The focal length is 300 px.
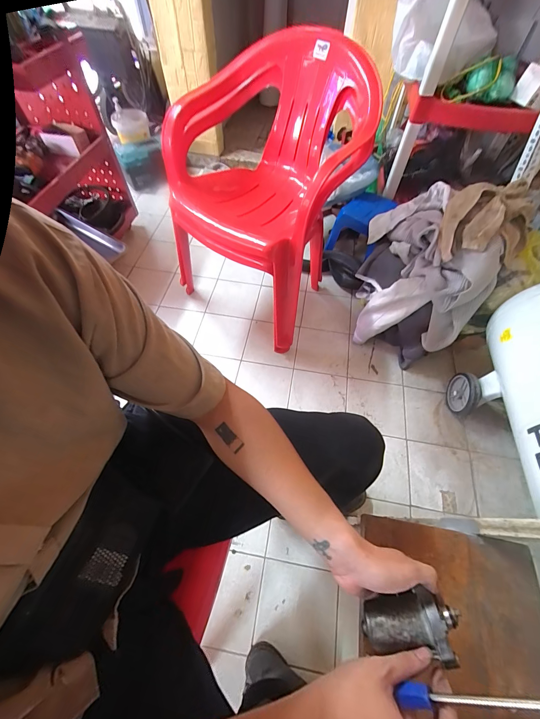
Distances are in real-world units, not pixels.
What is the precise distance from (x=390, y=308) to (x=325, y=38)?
712mm

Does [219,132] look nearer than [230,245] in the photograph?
No

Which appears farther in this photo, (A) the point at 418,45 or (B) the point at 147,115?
(B) the point at 147,115

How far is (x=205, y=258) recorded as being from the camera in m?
1.393

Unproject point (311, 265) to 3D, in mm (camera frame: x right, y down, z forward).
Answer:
(168, -381, 1214)

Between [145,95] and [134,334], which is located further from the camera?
[145,95]

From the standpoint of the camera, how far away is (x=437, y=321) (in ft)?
3.083

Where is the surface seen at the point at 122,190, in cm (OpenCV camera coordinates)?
(-62.4, -71.3, 127.1)

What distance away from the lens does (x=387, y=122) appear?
3.749ft

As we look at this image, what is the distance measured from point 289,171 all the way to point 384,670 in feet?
3.550

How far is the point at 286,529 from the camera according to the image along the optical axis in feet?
2.774

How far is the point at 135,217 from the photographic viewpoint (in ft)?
4.583

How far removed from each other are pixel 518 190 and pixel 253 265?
28.89 inches

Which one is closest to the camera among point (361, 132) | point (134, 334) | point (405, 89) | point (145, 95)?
point (134, 334)

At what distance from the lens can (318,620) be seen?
0.735 m

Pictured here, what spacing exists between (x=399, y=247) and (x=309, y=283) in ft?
1.324

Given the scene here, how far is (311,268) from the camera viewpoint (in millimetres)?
1236

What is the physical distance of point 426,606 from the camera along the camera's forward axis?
0.344 meters

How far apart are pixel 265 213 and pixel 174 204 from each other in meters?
0.265

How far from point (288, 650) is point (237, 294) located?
44.09 inches

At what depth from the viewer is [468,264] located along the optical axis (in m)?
0.840

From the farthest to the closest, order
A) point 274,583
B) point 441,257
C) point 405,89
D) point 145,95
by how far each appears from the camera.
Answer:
point 145,95 > point 405,89 > point 441,257 > point 274,583

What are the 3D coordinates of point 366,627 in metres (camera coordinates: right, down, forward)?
(0.116, 0.321, 0.360)
